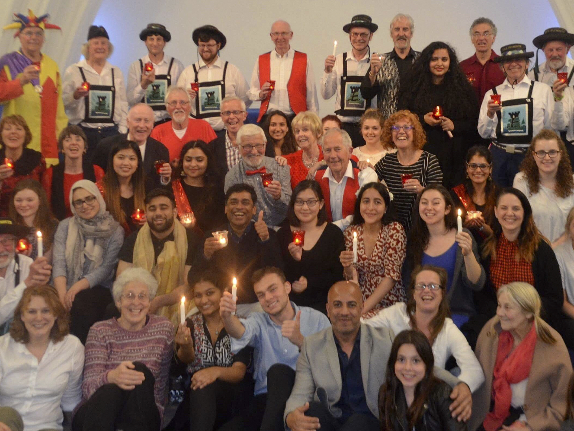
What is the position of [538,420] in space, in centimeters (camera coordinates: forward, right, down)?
(372, 102, 83)

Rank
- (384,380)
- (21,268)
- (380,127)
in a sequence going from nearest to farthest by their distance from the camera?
(384,380) < (21,268) < (380,127)

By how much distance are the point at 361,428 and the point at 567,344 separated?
1.22 meters

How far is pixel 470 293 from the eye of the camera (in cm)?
447

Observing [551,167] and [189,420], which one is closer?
[189,420]

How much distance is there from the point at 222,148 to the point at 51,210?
1224 mm

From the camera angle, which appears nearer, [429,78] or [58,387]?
[58,387]

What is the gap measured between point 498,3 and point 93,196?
509 centimetres

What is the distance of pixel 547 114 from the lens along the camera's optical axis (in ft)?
18.4

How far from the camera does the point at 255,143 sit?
5.14 m

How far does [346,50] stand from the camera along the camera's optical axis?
345 inches

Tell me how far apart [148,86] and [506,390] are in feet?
12.7

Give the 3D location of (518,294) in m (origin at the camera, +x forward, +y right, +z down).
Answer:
(3.78, 0.95, 0.32)

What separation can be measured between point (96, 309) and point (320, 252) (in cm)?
117

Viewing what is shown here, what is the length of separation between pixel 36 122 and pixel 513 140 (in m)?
3.02

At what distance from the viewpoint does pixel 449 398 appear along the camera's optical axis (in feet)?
11.8

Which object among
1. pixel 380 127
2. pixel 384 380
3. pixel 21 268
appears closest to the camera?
pixel 384 380

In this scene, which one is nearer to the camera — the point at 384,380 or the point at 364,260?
the point at 384,380

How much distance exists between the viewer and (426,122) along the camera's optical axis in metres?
5.67

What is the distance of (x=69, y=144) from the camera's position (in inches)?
205

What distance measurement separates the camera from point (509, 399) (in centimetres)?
377

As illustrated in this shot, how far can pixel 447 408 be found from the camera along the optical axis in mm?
3555

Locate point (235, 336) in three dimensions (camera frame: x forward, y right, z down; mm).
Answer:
(4029, -224, 527)
